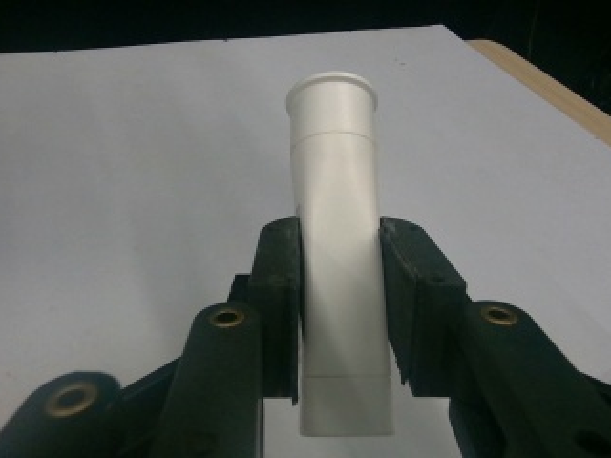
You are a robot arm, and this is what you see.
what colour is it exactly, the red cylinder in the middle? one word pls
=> White
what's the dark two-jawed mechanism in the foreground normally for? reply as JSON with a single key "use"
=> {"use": "gripping and holding objects"}
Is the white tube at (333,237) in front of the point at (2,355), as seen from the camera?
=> Yes.
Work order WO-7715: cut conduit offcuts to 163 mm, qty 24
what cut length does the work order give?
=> 163 mm
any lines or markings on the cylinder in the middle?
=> Yes, a thin line runs around it near each end.
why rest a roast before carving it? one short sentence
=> Resting lets the meat hold on to more of its juices when it's cut.
